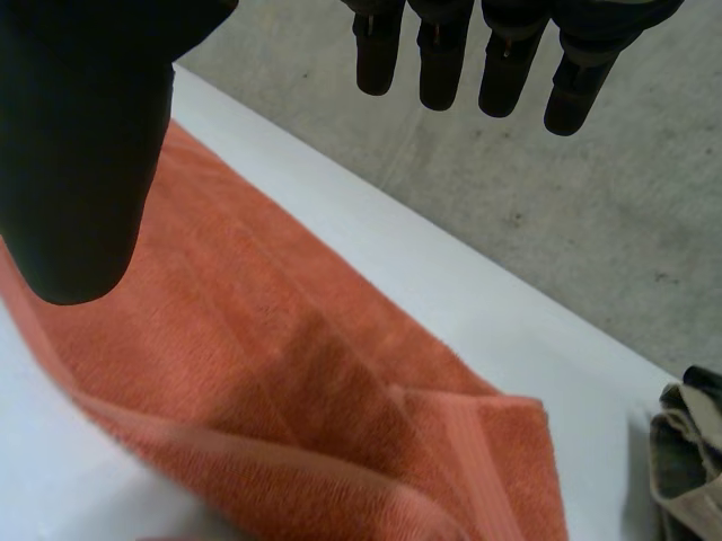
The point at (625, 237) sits 59.7 cm from the camera.
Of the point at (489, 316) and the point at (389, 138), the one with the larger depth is the point at (389, 138).
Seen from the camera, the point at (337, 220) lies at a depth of 54.4 cm.
